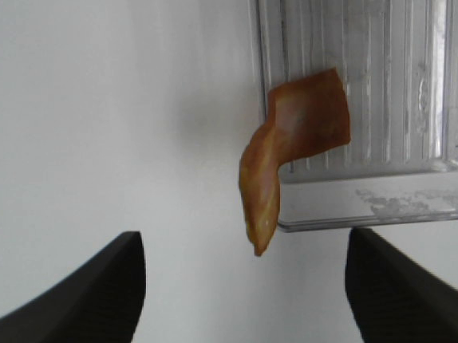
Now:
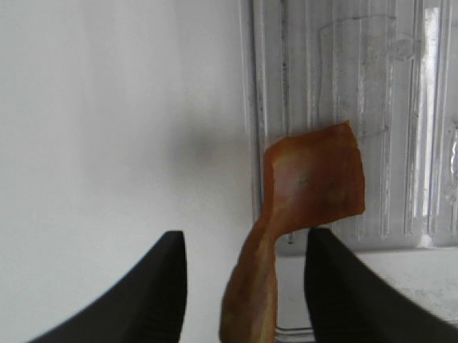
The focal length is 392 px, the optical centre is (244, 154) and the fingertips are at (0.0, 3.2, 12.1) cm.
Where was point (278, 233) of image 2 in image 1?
[281, 161]
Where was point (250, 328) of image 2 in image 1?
[260, 192]
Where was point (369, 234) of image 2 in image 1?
[355, 163]
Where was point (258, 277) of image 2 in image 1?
[265, 161]
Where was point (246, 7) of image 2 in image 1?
out of view
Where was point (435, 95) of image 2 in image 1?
[403, 44]
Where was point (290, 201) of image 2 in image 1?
[290, 135]
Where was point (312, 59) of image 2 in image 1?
[304, 18]
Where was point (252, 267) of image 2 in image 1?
[258, 148]
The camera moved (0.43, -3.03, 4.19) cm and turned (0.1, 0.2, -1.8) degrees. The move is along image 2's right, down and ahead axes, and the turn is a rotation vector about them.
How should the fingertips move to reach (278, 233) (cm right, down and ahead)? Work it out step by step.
In image 1: (281, 161)
Lens distortion: small
Without the rotation = (281, 161) rotated by (-0.1, -0.2, 1.8) degrees = (279, 163)
Disparity in y = 163 − 233 = -70 px
Pixels from centre = 163 − 154 = 9 px
Depth = (focal length × move down − pixels from centre × move ahead) ÷ disparity = (392 × (-3.03) − 9 × 4.19) ÷ (-70) = (-1187.76 − 37.71) ÷ (-70) = -1225.47 ÷ (-70) = 17.5 cm
Right of the camera = (x − centre x) × depth ÷ focal length = (278 − 244) × 17.5 ÷ 392 = 1.5 cm
Down from the camera = (y − centre y) × depth ÷ focal length = (233 − 154) × 17.5 ÷ 392 = 3.5 cm
Offset = (right, down, depth) − fingertips = (1.5, 3.5, 17.5) − (0.0, 3.2, 12.1) = (1.5, 0.3, 5.4) cm
Between the fingers? no
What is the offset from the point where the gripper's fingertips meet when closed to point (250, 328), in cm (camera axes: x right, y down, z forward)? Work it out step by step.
In image 1: (260, 192)
Lens distortion: small
Without the rotation = (260, 192) rotated by (-0.1, -0.2, 1.8) degrees = (257, 193)
Disparity in y = 193 − 328 = -135 px
Pixels from centre = 193 − 154 = 39 px
Depth = (focal length × move down − pixels from centre × move ahead) ÷ disparity = (392 × (-3.03) − 39 × 4.19) ÷ (-135) = (-1187.76 − 163.41) ÷ (-135) = -1351.17 ÷ (-135) = 10.0 cm
Right of the camera = (x − centre x) × depth ÷ focal length = (250 − 244) × 10.0 ÷ 392 = 0.2 cm
Down from the camera = (y − centre y) × depth ÷ focal length = (328 − 154) × 10.0 ÷ 392 = 4.4 cm
Offset = (right, down, depth) − fingertips = (0.2, 4.4, 10.0) − (0.0, 3.2, 12.1) = (0.2, 1.2, -2.1) cm
Between the fingers? yes
